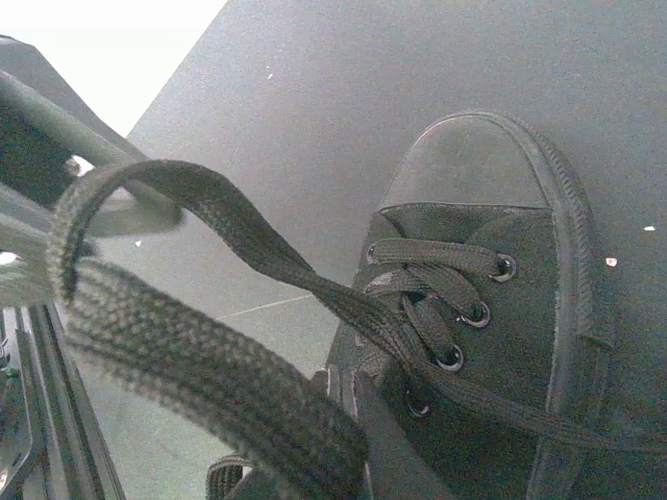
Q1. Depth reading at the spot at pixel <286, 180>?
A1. 290 millimeters

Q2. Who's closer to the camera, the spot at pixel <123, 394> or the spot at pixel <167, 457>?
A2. The spot at pixel <167, 457>

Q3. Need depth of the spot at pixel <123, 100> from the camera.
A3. 619 millimeters

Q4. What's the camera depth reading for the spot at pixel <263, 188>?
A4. 303 millimeters

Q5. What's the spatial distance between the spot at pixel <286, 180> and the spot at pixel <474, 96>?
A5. 134 millimeters

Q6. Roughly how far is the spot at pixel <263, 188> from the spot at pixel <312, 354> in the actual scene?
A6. 145 millimeters

